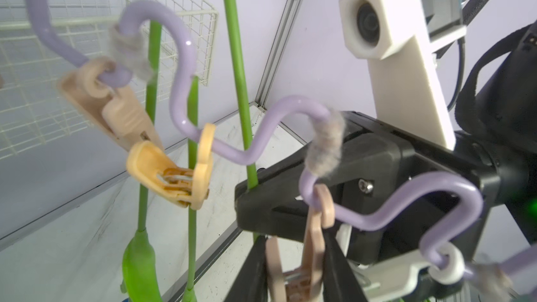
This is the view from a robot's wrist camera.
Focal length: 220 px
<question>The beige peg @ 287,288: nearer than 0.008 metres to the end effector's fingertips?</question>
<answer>no</answer>
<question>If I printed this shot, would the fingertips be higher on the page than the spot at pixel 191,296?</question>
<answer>yes</answer>
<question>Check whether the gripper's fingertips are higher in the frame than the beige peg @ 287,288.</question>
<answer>yes</answer>
